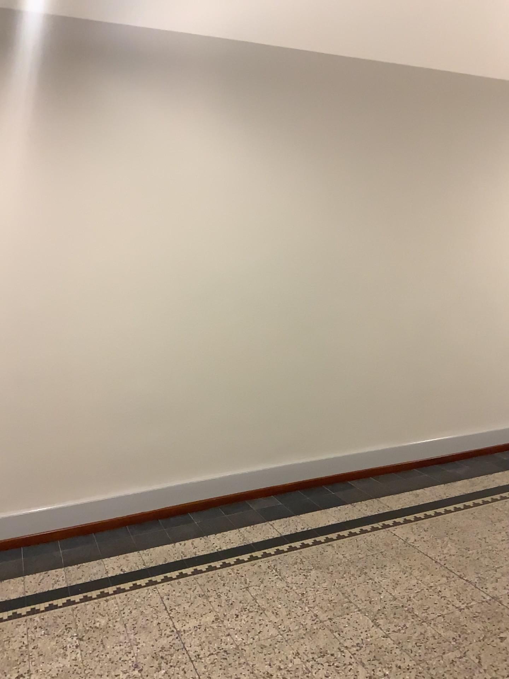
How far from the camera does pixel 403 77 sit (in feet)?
13.5

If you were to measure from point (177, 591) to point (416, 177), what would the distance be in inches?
128

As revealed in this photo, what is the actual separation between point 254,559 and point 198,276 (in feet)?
5.69

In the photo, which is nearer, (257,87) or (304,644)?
(304,644)

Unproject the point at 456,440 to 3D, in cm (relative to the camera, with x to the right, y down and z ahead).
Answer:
(163, 87, 455)

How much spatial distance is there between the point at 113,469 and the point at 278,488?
1150 mm

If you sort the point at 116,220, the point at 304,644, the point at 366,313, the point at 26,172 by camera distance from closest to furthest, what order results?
1. the point at 304,644
2. the point at 26,172
3. the point at 116,220
4. the point at 366,313

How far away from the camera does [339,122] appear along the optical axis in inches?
155

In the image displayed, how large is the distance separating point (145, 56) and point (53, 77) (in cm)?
57

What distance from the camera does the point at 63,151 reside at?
3.24 meters

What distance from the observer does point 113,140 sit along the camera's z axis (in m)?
3.35

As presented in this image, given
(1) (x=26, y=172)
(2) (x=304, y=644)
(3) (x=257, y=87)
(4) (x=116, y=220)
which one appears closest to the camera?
(2) (x=304, y=644)

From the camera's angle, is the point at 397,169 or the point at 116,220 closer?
the point at 116,220

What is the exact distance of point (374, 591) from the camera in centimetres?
271

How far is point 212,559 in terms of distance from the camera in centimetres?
302

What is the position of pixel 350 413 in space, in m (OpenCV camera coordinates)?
(0.71, 0.60, 4.18)

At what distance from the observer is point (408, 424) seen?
14.4ft

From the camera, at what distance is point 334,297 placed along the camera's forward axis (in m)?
4.04

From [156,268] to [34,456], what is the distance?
4.37 feet

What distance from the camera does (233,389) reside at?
3.81m

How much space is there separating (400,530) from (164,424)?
158 centimetres

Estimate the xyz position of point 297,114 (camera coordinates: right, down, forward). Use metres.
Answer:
(0.29, -1.47, 3.81)

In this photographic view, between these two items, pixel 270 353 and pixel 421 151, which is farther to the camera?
pixel 421 151
